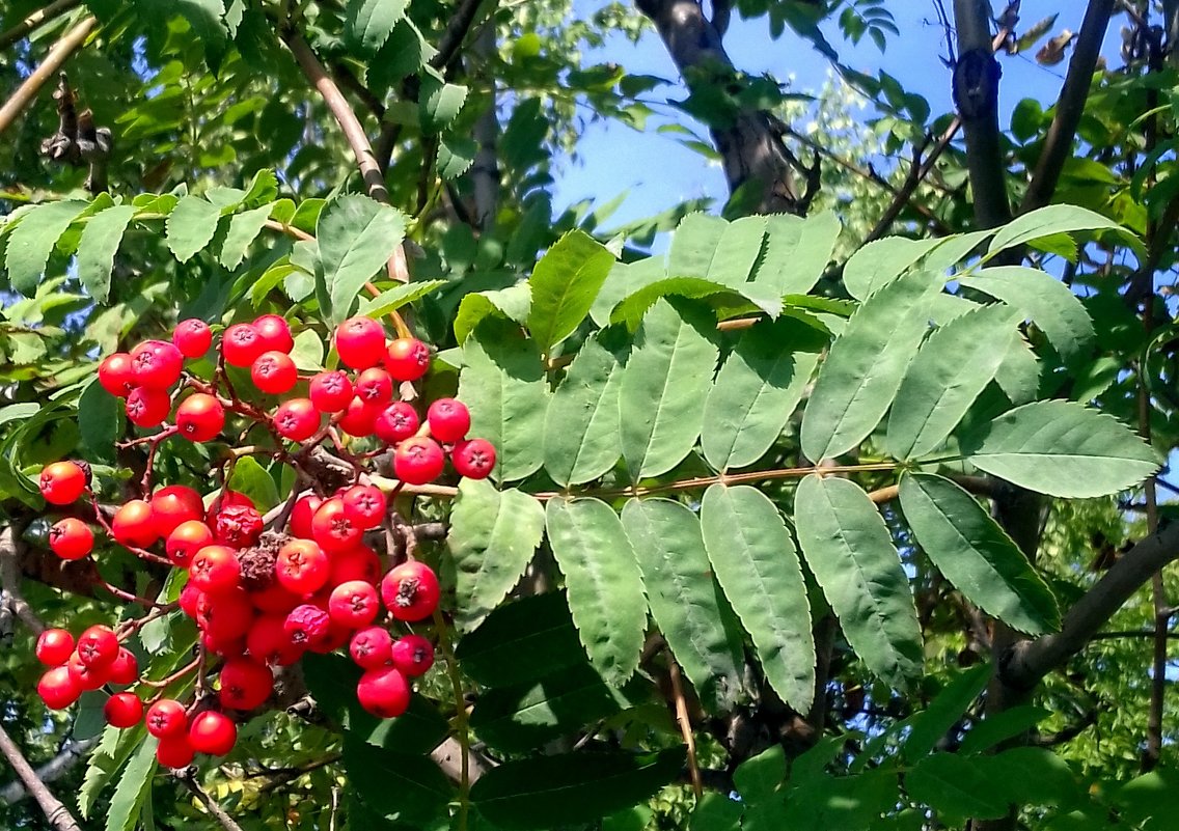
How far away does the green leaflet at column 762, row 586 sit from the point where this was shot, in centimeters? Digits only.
26.8
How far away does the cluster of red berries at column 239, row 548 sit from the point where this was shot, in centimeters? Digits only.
28.3
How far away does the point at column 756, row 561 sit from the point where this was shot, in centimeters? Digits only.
27.1
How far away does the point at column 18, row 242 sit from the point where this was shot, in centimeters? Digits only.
33.3
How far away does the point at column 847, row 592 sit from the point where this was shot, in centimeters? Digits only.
26.5
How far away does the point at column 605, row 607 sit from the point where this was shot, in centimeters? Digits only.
26.6
